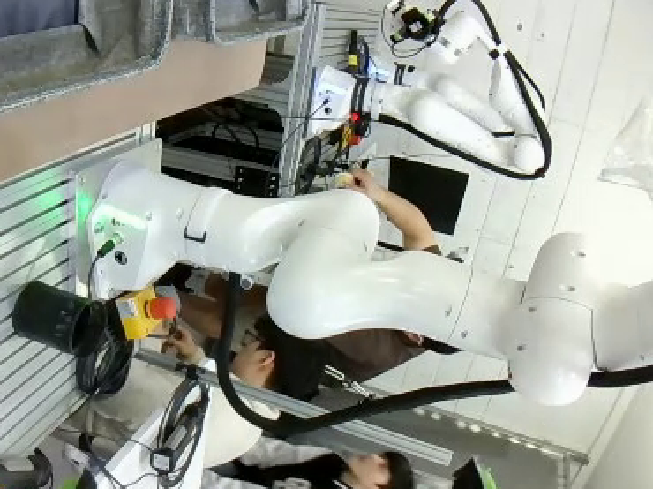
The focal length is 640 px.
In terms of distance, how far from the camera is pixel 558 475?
13.536 feet

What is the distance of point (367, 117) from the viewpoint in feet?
6.841

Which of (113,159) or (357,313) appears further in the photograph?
(113,159)

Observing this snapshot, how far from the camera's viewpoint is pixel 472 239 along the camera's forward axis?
3706 millimetres

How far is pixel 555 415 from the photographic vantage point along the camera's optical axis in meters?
4.094

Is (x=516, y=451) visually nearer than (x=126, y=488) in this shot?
No

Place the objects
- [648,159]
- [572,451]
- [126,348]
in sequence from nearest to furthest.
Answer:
[648,159]
[126,348]
[572,451]

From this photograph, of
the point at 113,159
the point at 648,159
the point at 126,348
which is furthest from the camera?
the point at 126,348

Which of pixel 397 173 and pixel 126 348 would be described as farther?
pixel 397 173

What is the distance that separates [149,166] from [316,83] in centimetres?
95.7

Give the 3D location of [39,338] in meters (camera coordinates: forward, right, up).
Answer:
(0.779, -0.377, -0.119)

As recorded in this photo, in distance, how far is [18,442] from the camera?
82.6 cm

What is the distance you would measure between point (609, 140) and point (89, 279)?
10.342 ft

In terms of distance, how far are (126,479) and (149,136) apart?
578mm

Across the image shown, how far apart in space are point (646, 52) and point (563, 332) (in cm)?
303.7

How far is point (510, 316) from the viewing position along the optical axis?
0.759 meters

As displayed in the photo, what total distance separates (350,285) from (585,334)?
0.290m

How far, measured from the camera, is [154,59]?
53.8cm

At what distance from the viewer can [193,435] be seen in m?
1.206

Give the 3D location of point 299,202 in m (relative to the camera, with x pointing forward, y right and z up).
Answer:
(0.899, -0.037, 0.060)

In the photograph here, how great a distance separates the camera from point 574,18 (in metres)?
3.147

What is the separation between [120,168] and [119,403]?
0.445 m

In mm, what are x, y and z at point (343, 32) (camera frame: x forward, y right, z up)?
(2134, 71, 730)
